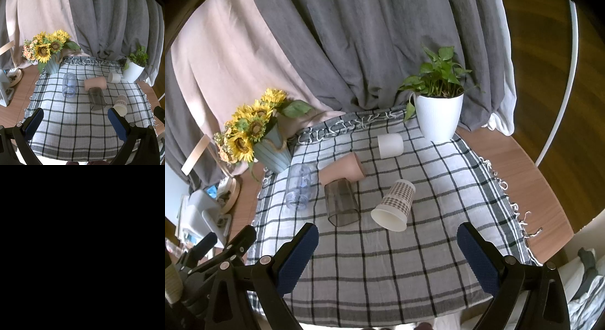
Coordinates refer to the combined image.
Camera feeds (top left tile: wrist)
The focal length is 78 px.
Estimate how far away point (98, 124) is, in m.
0.296
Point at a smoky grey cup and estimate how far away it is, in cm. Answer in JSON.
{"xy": [96, 98], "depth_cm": 32.0}
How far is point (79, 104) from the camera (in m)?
0.365
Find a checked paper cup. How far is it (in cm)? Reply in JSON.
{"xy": [121, 104], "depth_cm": 28.2}
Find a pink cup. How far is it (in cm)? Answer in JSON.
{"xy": [95, 83], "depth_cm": 37.4}
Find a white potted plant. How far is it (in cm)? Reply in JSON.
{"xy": [133, 72], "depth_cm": 40.0}
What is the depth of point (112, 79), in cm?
41.9
